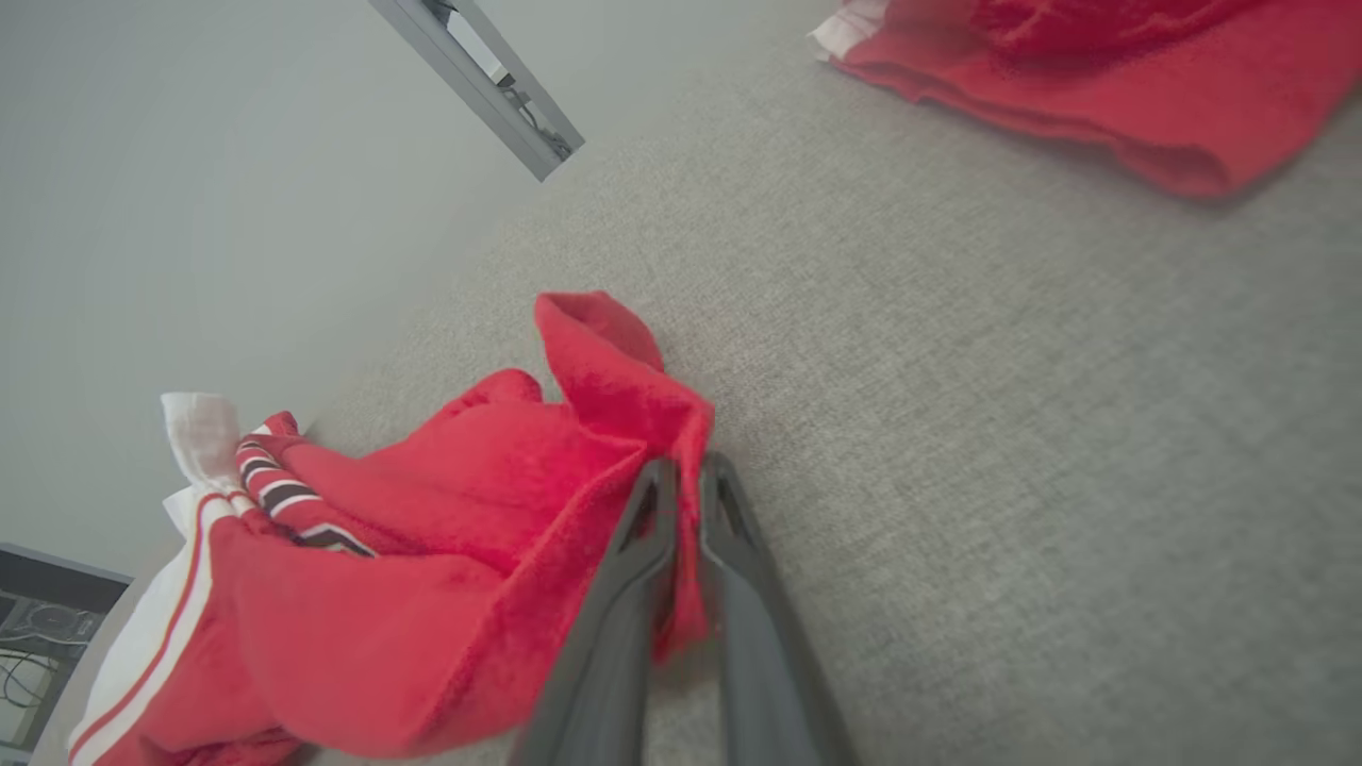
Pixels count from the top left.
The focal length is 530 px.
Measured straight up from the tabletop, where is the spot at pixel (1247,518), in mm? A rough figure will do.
Measured up from the tabletop, the spot at pixel (1247,518) is at 0 mm.

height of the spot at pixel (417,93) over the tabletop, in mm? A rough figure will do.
Relative to the tabletop, the height of the spot at pixel (417,93) is 23 mm.

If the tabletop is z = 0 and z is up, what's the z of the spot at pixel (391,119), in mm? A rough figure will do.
Measured up from the tabletop, the spot at pixel (391,119) is at 23 mm.

